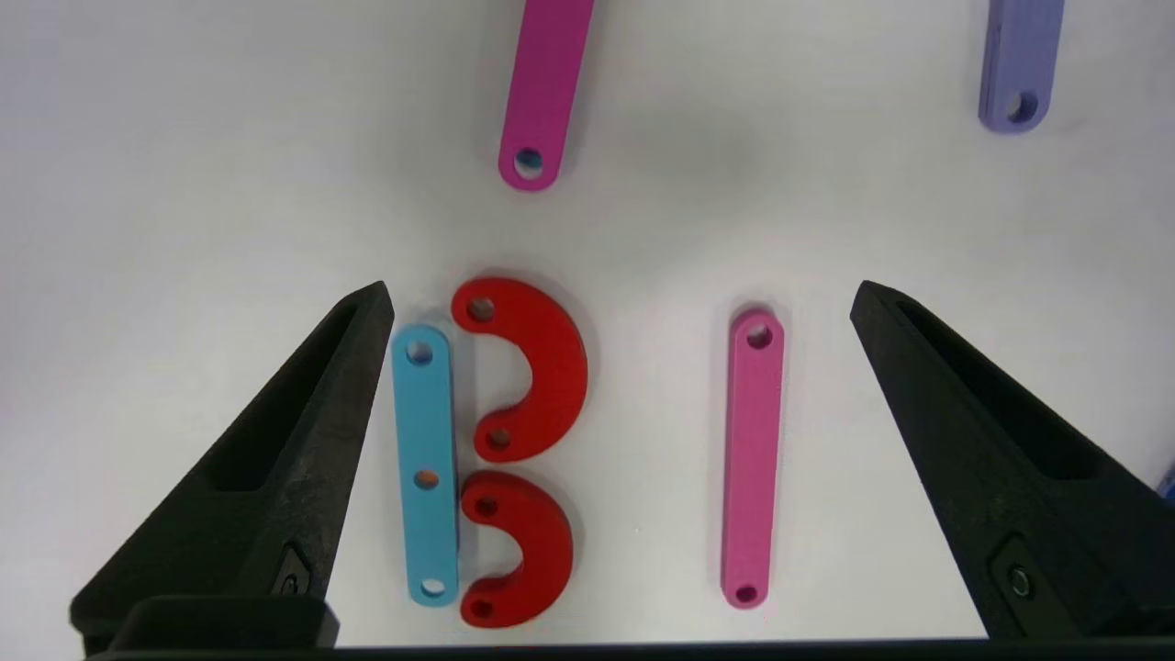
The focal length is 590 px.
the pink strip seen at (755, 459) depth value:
22 cm
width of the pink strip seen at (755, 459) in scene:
2 cm
